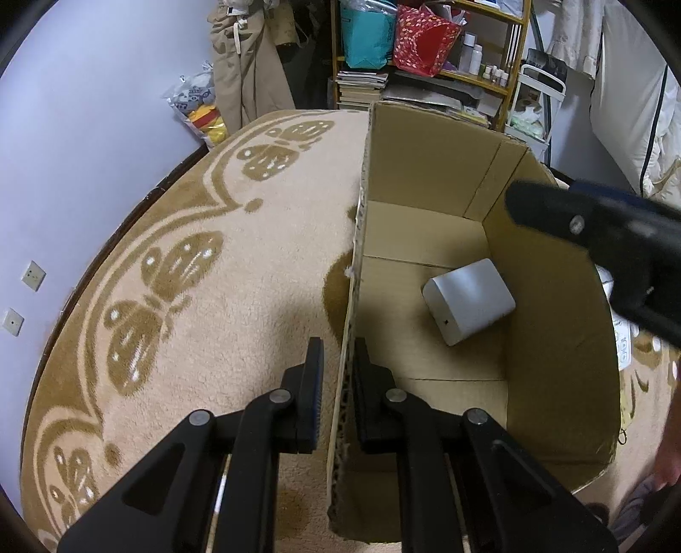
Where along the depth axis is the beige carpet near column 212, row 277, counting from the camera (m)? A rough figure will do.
0.23 m
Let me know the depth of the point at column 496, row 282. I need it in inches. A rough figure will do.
7 in
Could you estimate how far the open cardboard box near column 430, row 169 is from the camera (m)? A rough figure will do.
0.21 m
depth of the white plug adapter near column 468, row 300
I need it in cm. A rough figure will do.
18 cm
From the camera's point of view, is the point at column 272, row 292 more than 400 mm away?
no
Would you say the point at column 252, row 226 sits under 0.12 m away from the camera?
no
